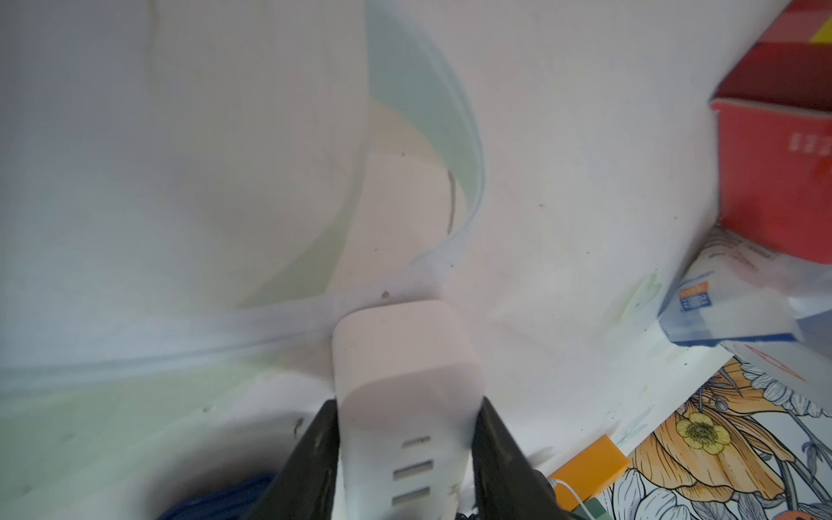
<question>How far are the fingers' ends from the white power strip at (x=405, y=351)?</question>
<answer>The white power strip at (x=405, y=351) is 3.3 centimetres away.</answer>
